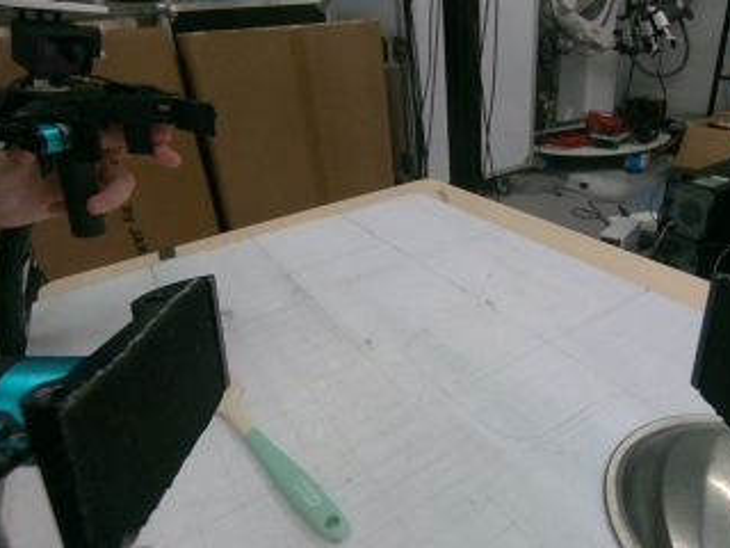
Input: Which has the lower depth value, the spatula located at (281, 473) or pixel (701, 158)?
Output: The spatula located at (281, 473) sits closer.
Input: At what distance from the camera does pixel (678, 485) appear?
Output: Roughly 25.4cm from the viewpoint.
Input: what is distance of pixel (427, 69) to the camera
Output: The depth is 154.4cm.
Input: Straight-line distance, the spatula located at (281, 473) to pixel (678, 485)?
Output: About 22.6cm, straight-line.
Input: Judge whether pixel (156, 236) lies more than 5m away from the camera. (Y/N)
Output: N.
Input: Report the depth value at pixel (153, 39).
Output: Its depth is about 172.3cm.
